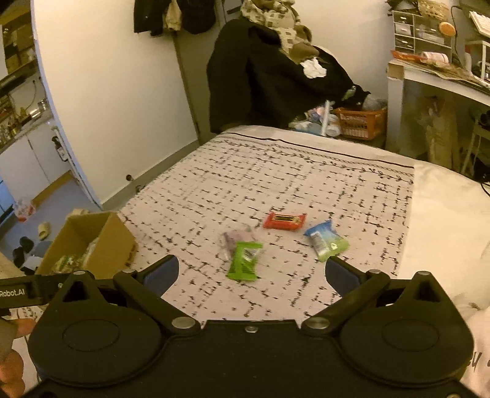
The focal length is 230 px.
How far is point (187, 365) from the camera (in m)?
0.04
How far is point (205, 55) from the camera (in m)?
1.23
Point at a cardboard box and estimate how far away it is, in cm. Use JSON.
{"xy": [111, 256], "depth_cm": 31.6}
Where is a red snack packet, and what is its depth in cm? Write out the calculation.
Position in the image: (276, 221)
Edge pixels: (265, 220), (304, 222)
Size in pixels = sqrt((304 - 265)^2 + (222 - 220)^2) = 39 px
Real size: about 6.5 cm
Distance from the camera = focal length * real size / size in pixels = 230 * 6.5 / 39 = 38.3 cm
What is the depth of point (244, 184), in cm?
48.7
